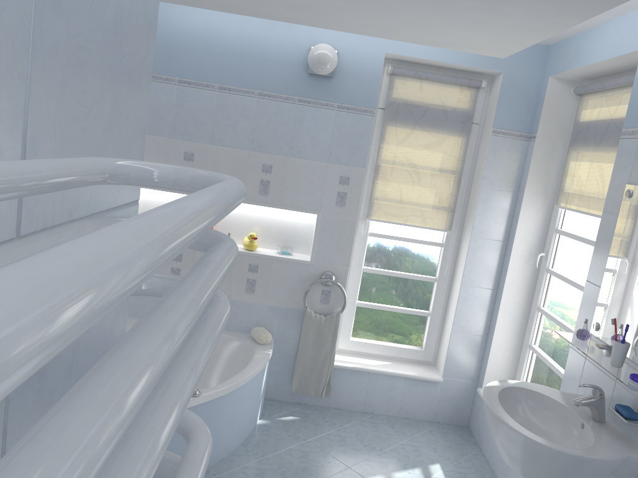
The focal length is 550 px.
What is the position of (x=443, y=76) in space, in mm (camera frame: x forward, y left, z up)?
(3612, -812, 1065)

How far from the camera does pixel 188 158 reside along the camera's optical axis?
3.55 metres

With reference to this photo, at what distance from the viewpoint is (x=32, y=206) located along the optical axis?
36 centimetres

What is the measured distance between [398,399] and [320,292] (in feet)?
3.10

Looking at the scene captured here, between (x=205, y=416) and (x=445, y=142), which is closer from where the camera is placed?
(x=205, y=416)

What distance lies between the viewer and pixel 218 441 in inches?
117

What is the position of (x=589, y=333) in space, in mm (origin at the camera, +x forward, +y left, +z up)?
(2410, -1181, -412)

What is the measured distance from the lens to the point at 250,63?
3.46 meters

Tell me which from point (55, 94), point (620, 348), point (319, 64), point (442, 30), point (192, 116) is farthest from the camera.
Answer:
point (192, 116)

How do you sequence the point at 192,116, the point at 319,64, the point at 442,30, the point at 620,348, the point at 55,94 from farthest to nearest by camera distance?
the point at 192,116, the point at 319,64, the point at 442,30, the point at 620,348, the point at 55,94

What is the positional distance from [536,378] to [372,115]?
1.94 m

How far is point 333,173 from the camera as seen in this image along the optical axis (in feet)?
11.7

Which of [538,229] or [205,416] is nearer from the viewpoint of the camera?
[205,416]

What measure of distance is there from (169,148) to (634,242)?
2652mm

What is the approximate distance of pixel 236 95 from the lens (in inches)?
137

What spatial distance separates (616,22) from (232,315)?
2.78 m

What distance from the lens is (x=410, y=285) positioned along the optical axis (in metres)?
3.92

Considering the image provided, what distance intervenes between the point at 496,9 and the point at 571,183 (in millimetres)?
1472

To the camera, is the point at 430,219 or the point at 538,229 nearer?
the point at 538,229

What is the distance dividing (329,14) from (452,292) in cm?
207

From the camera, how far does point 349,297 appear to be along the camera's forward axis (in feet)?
12.8

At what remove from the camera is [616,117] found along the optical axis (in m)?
2.90

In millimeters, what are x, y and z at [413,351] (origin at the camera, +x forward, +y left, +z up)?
(3983, -680, -811)
